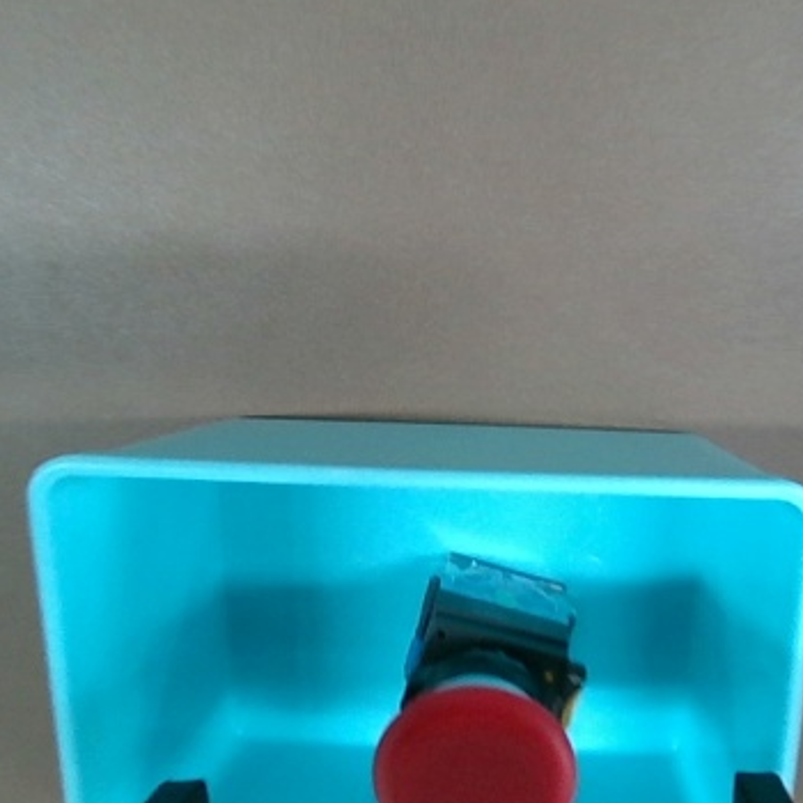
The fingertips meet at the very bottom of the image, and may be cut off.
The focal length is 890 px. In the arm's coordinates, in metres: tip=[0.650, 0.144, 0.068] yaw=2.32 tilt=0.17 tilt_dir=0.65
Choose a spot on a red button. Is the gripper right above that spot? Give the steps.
Red button: pixel (476, 769)
Going straight down, the gripper lands at: (476, 798)
Error right in the image: about 0.000 m
Error up in the image: about 0.009 m
Image right, in the arm's axes = (cos(yaw), sin(yaw)) = (cos(2.32), sin(2.32)) = (-0.681, 0.732)
Image up, in the arm's axes = (-sin(yaw), cos(yaw)) = (-0.732, -0.681)
Move = error right * image right + error up * image up = 0.000 * (-0.681, 0.732) + 0.009 * (-0.732, -0.681) = (-0.007, -0.006) m
New position = tip + move = (0.650, 0.144) + (-0.007, -0.006) = (0.643, 0.138) m
Length of the move = sqrt((-0.007)^2 + (-0.006)^2) = 0.009 m
Lined up (within 0.02 m)? 0.009 < 0.02, so yes
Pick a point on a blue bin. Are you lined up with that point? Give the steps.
Blue bin: pixel (79, 661)
Going straight down, the gripper lands at: (476, 798)
Error right in the image: about -0.074 m
Error up in the image: about 0.024 m
Image right, in the arm's axes = (cos(yaw), sin(yaw)) = (cos(2.32), sin(2.32)) = (-0.681, 0.732)
Image up, in the arm's axes = (-sin(yaw), cos(yaw)) = (-0.732, -0.681)
Move = error right * image right + error up * image up = -0.074 * (-0.681, 0.732) + 0.024 * (-0.732, -0.681) = (0.033, -0.071) m
New position = tip + move = (0.650, 0.144) + (0.033, -0.071) = (0.683, 0.073) m
Length of the move = sqrt(0.033^2 + (-0.071)^2) = 0.078 m
Lined up (within 0.02 m)? 0.078 >= 0.02, so no
